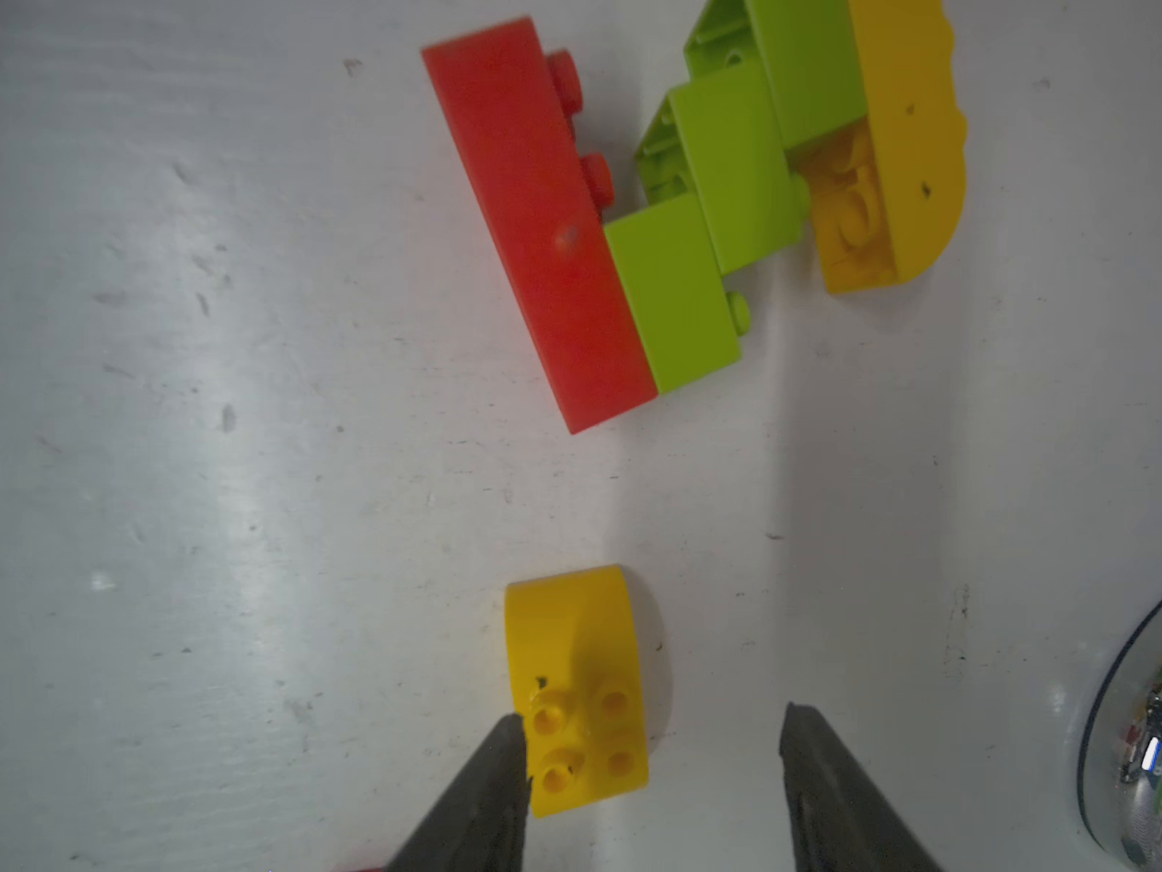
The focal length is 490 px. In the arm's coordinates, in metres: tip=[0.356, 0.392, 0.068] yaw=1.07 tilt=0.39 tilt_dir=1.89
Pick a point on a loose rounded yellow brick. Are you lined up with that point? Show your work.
Loose rounded yellow brick: pixel (577, 678)
Where the gripper would land: (598, 641)
Offset right in the image ≈ -0.006 m
Offset up in the image ≈ -0.008 m
Image right, in the arm's axes = (cos(yaw), sin(yaw)) = (cos(1.07), sin(1.07)) = (0.480, 0.877)
Image up, in the arm's axes = (-sin(yaw), cos(yaw)) = (-0.877, 0.480)
Move = offset right · image right + offset up · image up = -0.006 · (0.480, 0.877) + (-0.008) · (-0.877, 0.480) = (0.004, -0.009) m
Target = tip + move = (0.356, 0.392) + (0.004, -0.009) = (0.360, 0.383) m
Distance to move = √(0.004² + (-0.009)²) = 0.010 m
Lined up (within 0.02 m)? 0.010 < 0.02, so yes
